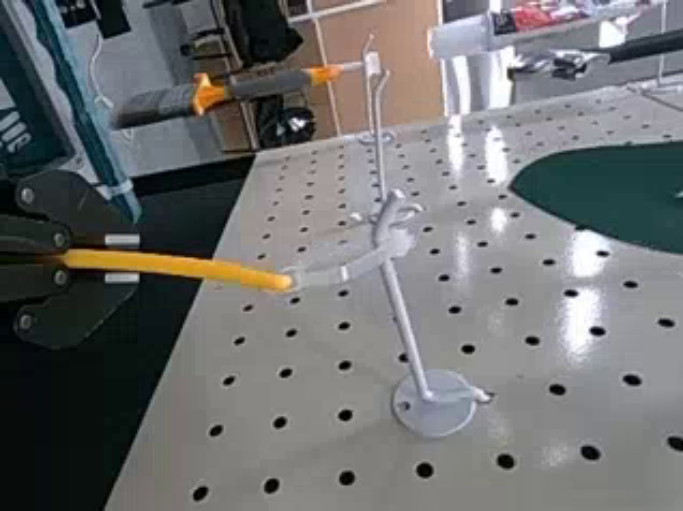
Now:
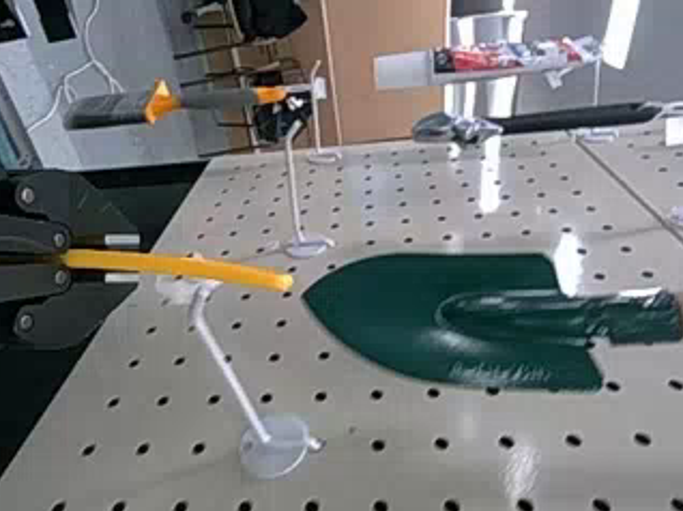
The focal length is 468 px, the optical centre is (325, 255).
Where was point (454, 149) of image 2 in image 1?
[515, 115]
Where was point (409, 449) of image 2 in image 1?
[596, 390]
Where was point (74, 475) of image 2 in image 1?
[206, 458]
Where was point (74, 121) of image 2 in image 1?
[120, 121]
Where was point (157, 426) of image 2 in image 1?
[288, 398]
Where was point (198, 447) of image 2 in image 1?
[344, 414]
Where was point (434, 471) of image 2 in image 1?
[638, 408]
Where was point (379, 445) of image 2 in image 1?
[558, 389]
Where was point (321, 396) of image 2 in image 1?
[468, 348]
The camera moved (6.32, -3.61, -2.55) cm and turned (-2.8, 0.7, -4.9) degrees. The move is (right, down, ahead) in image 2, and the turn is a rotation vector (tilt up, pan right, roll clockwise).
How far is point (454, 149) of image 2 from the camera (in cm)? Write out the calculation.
Match in image 1: (515, 115)
Lens distortion: small
Without the rotation = (515, 115) rotated by (2.8, -0.7, 4.9) degrees = (524, 107)
Disparity in x = 524 - 454 = 70 px
Pixels from centre = 524 - 325 = 199 px
Depth = (focal length * move right - pixels from centre * move ahead) / disparity = (468 * 6.32 - 199 * (-2.55)) / 70 = (2957.76 - (-507.45)) / 70 = 3465.21 / 70 = 49.5 cm
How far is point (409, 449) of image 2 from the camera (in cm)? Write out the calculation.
Match in image 1: (596, 390)
Lens distortion: small
Without the rotation = (596, 390) rotated by (2.8, -0.7, 4.9) degrees = (573, 387)
Disparity in x = 573 - 409 = 164 px
Pixels from centre = 573 - 325 = 248 px
Depth = (focal length * move right - pixels from centre * move ahead) / disparity = (468 * 6.32 - 248 * (-2.55)) / 164 = (2957.76 - (-632.4)) / 164 = 3590.16 / 164 = 21.9 cm
